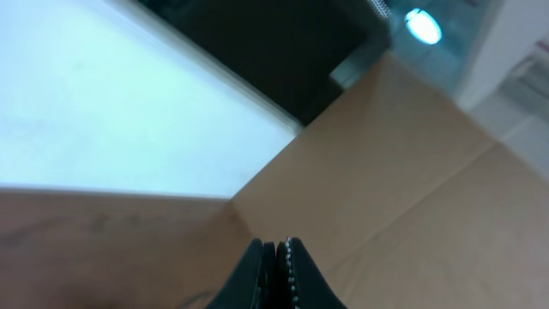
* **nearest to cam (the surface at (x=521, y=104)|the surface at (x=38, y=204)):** The surface at (x=38, y=204).
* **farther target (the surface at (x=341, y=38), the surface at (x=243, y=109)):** The surface at (x=341, y=38).
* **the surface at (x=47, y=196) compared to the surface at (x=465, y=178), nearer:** The surface at (x=47, y=196).
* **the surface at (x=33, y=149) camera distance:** 44.8 cm.
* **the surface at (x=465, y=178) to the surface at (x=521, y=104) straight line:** 51.6 cm.
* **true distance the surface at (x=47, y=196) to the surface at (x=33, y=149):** 12.0 cm.
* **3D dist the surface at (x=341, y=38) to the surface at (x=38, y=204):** 88.0 cm.
